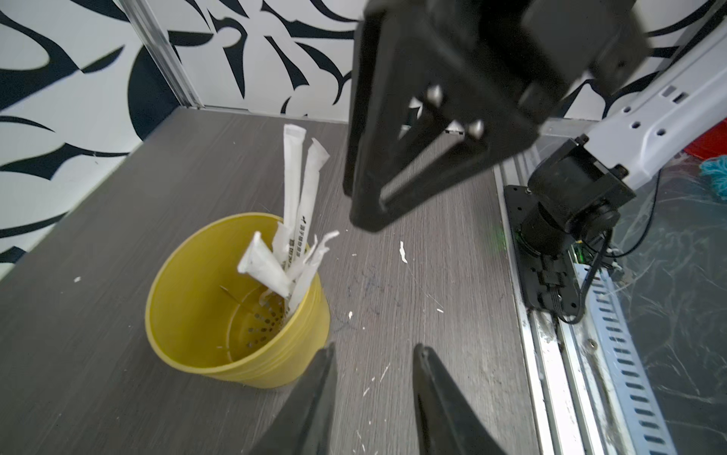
[request] is the metal rail at (559, 354) more right than the gripper fingers
Answer yes or no.
[reply] yes
[request] Is the gripper going to be short of the metal rail at (559, 354) even after moving 6 centimetres in the direction it points? Answer yes or no.
[reply] yes
